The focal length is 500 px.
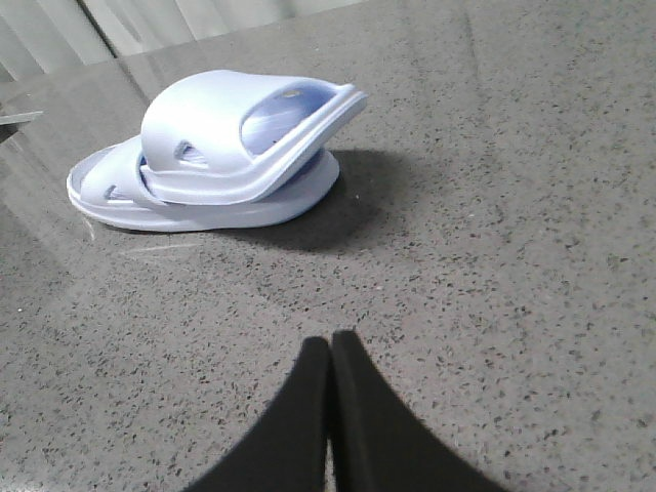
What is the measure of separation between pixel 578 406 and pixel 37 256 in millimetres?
424

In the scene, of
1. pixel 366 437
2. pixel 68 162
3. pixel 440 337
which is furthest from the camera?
pixel 68 162

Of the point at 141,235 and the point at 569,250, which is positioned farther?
the point at 141,235

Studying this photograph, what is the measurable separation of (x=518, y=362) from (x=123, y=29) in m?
0.91

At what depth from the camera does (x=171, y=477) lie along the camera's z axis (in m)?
0.22

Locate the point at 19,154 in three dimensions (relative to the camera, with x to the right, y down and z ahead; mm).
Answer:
(-430, -112, 699)

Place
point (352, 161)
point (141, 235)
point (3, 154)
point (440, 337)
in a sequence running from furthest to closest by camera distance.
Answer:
point (3, 154), point (141, 235), point (352, 161), point (440, 337)

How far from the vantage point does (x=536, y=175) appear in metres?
0.27

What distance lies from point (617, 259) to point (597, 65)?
0.571 feet

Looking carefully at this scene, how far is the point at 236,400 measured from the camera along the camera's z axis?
23.6 cm

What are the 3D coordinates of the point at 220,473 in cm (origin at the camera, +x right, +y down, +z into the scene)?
(-1.4, 3.1, 6.5)

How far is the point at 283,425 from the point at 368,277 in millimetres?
188

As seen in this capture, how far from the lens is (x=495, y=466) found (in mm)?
172

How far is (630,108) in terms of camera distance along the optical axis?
11.22 inches

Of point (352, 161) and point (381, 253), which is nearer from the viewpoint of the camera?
point (381, 253)

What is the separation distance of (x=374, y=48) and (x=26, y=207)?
396 mm

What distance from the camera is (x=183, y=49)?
2.604 ft

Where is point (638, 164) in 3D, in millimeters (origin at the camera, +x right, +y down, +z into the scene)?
(152, -35, 251)

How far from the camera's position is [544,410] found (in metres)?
0.18

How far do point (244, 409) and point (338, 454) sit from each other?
147 millimetres

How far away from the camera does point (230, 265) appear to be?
31.6cm

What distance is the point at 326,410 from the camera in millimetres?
85

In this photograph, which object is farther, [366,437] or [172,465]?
[172,465]
